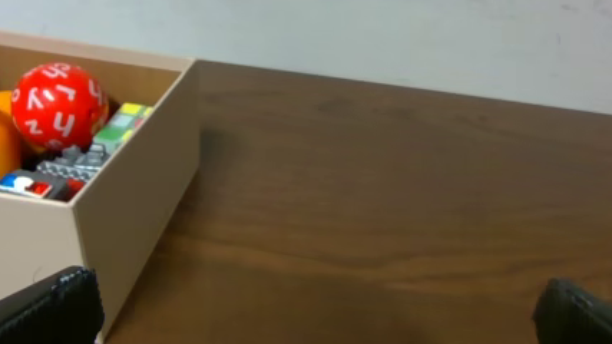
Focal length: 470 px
### What lateral offset do the fingertips have to make up to be aligned with the ball? Give it in inches. A rough figure will do. Return JSON. Use signs: + is right.
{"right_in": -7}

### How far does the arm still need to advance before the fingertips are even with the ball? Give it in inches. A rough figure will do. Return JSON.
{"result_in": 9}

